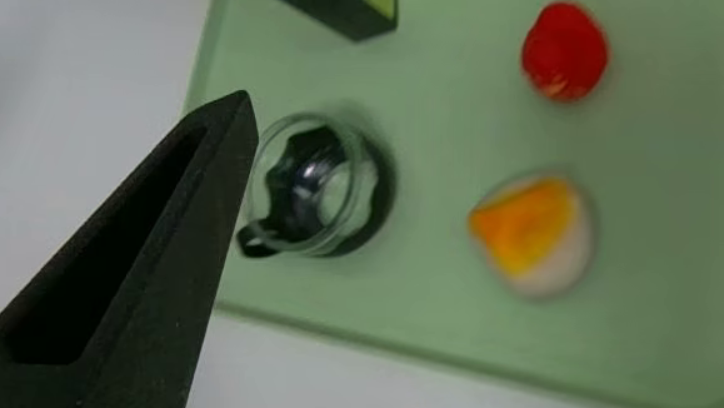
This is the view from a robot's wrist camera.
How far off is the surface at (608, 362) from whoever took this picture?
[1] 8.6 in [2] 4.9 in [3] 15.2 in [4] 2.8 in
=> [3] 15.2 in
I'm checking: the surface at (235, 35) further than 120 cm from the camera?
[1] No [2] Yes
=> [1] No
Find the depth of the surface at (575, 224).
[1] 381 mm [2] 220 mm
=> [1] 381 mm
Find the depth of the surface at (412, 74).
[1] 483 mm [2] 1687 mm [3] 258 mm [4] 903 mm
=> [1] 483 mm
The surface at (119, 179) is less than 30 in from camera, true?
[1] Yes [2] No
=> [1] Yes
